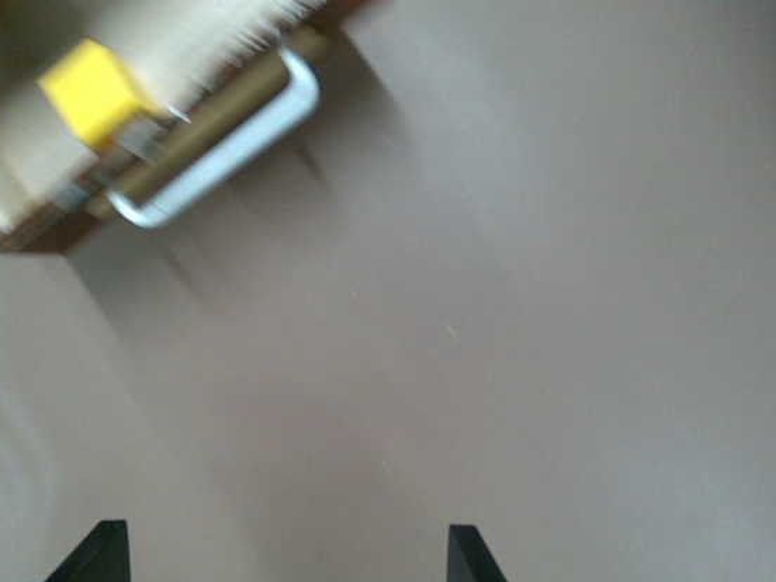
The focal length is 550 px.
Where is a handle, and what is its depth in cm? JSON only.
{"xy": [295, 101], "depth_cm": 37.9}
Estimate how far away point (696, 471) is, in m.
0.497
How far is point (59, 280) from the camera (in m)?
0.574
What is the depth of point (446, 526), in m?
0.539
